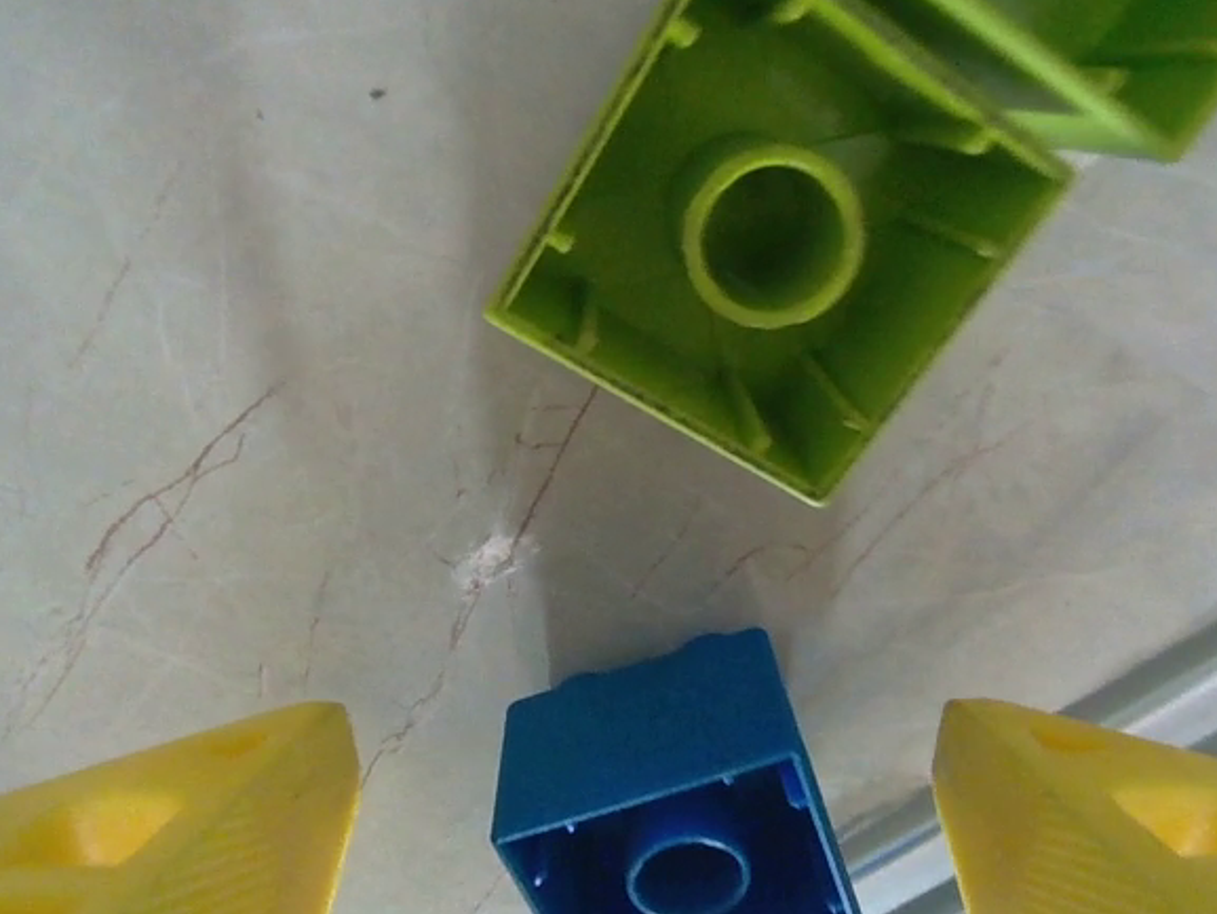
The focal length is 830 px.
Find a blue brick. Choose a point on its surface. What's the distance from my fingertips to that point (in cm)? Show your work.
Where the fingertips would meet: pixel (644, 744), depth ≈ 9.3 cm
Blue brick: pixel (654, 756), depth ≈ 8.3 cm
Ahead = object depth - fingertip depth = 8.3 - 9.3 = -1.0 cm
Right of the fingertips ≈ 0.1 cm
Down from the fingertips ≈ -0.2 cm
Straight-line distance = √(ahead² + right² + down²) = √((-1.0)² + 0.1² + (-0.2)²) = 1.0 cm
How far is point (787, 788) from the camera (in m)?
0.083
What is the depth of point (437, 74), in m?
0.074
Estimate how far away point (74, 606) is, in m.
0.093
